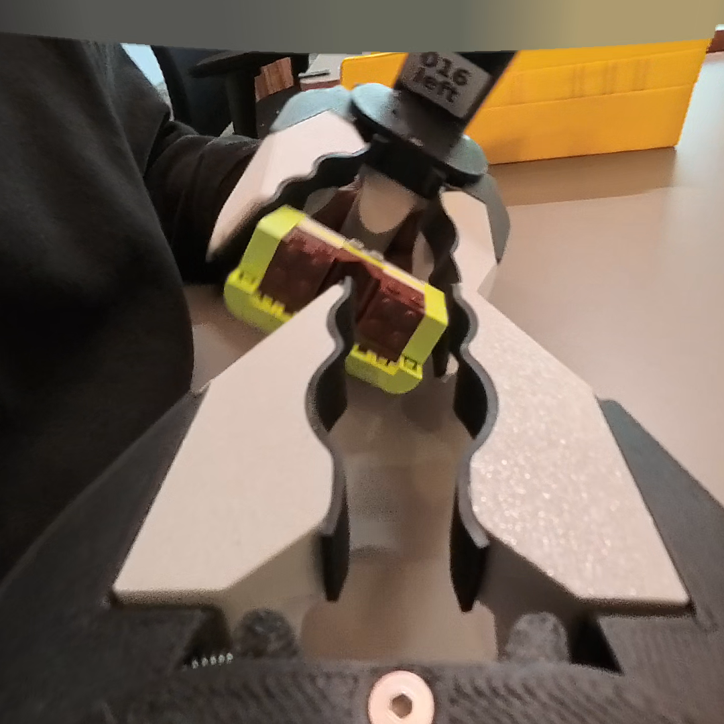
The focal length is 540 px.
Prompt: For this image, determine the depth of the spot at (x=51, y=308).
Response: 23.5 centimeters

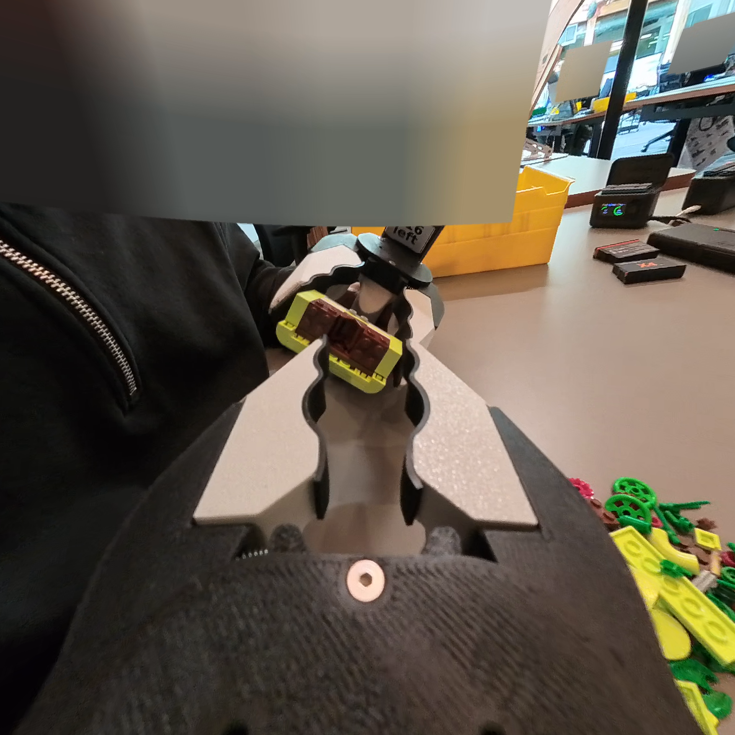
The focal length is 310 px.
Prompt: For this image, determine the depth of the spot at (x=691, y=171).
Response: 60.9 centimeters

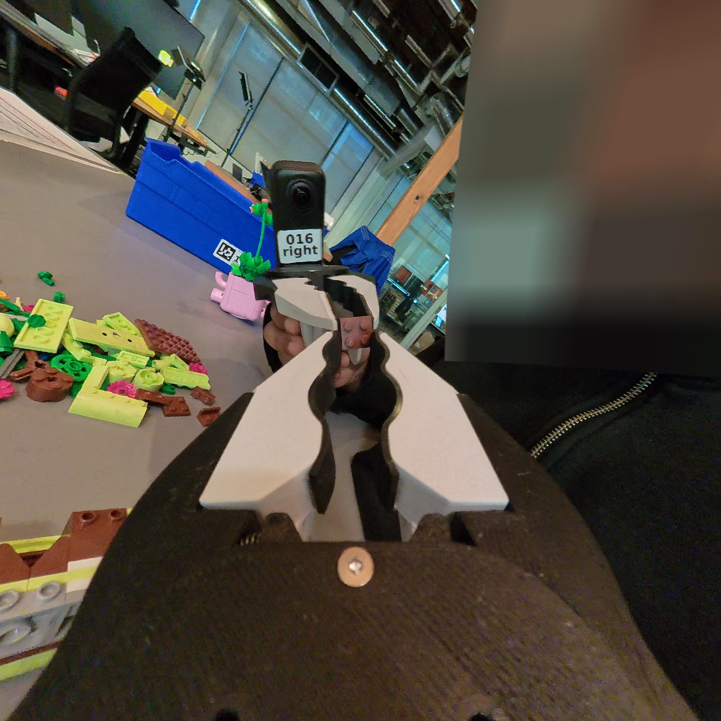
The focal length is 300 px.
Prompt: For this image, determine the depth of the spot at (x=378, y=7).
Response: 328.3 centimeters

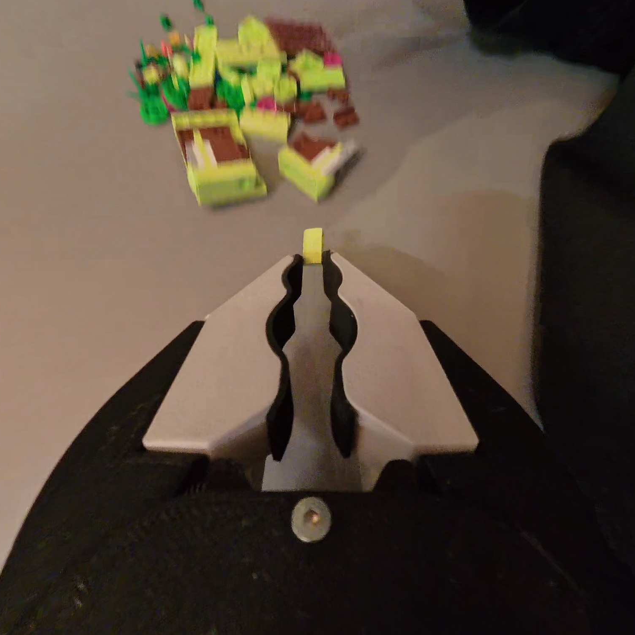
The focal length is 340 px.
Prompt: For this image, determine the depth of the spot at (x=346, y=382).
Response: 7.9 centimeters

